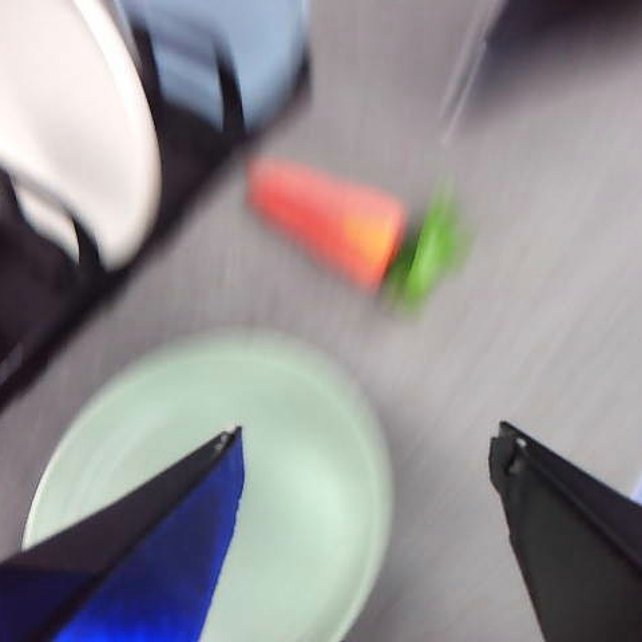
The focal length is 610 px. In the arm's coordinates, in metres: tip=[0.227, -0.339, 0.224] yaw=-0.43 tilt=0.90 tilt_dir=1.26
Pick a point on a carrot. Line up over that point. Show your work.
Carrot: pixel (335, 230)
Going straight down, the gripper lands at: (434, 583)
Error right in the image ≈ -0.053 m
Error up in the image ≈ 0.222 m
Image right, in the arm's axes = (cos(yaw), sin(yaw)) = (cos(-0.43), sin(-0.43)) = (0.909, -0.417)
Image up, in the arm's axes = (-sin(yaw), cos(yaw)) = (0.417, 0.909)
Move = error right * image right + error up * image up = -0.053 * (0.909, -0.417) + 0.222 * (0.417, 0.909) = (0.044, 0.224) m
Target = tip + move = (0.227, -0.339) + (0.044, 0.224) = (0.271, -0.115) m
Distance to move = sqrt(0.044^2 + 0.224^2) = 0.228 m
Lined up already (within 0.02 m)? 0.228 >= 0.02, so no
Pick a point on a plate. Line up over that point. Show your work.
Plate: pixel (288, 483)
Going straight down, the gripper lands at: (434, 583)
Error right in the image ≈ -0.082 m
Error up in the image ≈ 0.054 m
Image right, in the arm's axes = (cos(yaw), sin(yaw)) = (cos(-0.43), sin(-0.43)) = (0.909, -0.417)
Image up, in the arm's axes = (-sin(yaw), cos(yaw)) = (0.417, 0.909)
Move = error right * image right + error up * image up = -0.082 * (0.909, -0.417) + 0.054 * (0.417, 0.909) = (-0.052, 0.083) m
Target = tip + move = (0.227, -0.339) + (-0.052, 0.083) = (0.175, -0.256) m
Distance to move = sqrt((-0.052)^2 + 0.083^2) = 0.098 m
Lined up already (within 0.02 m)? 0.098 >= 0.02, so no
